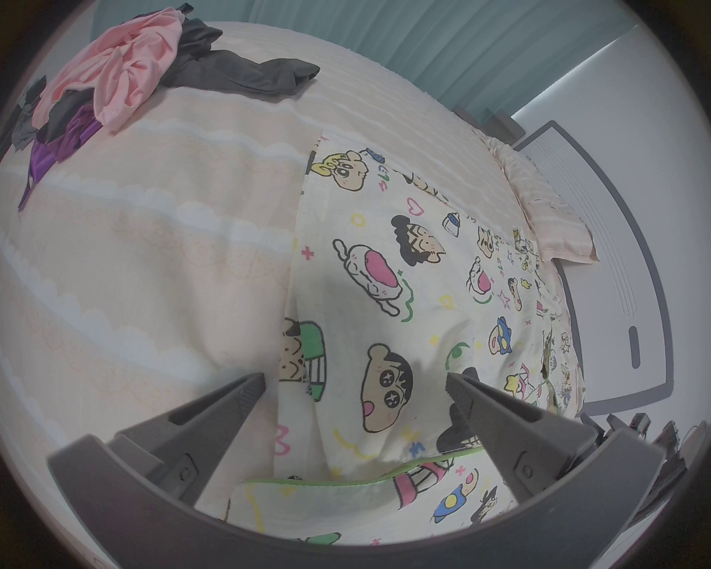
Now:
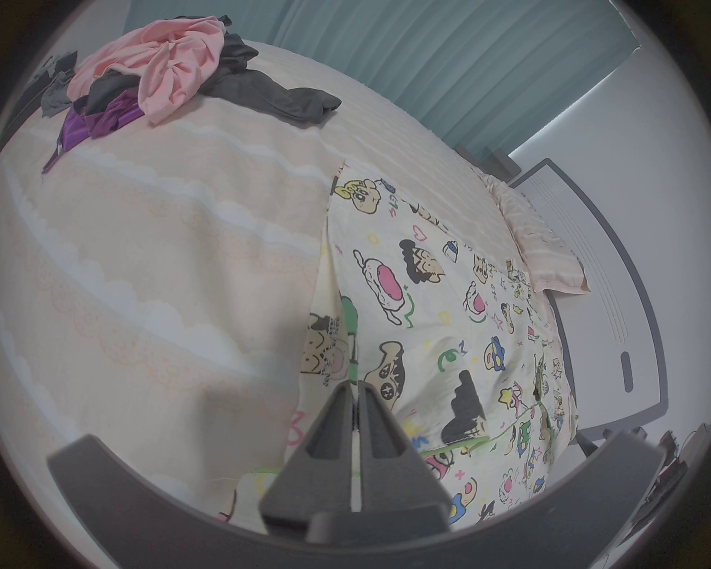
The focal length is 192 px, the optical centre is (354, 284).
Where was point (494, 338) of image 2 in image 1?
[501, 318]
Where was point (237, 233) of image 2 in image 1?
[200, 237]
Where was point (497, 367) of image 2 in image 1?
[503, 350]
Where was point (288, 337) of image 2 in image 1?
[263, 347]
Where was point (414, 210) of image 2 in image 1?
[409, 180]
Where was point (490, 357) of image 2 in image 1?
[496, 341]
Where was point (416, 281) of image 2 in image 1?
[412, 264]
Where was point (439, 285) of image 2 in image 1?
[438, 266]
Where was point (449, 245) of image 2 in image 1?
[450, 217]
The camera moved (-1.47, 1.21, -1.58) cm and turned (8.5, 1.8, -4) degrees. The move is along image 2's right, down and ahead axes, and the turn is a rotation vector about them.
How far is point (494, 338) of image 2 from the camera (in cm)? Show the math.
In image 1: (501, 318)
Lens distortion: too large to triangulate
Estimated depth ≈ 18.4 cm
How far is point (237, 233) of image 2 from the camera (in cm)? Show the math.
In image 1: (200, 237)
Lens distortion: too large to triangulate
Estimated depth ≈ 10.2 cm
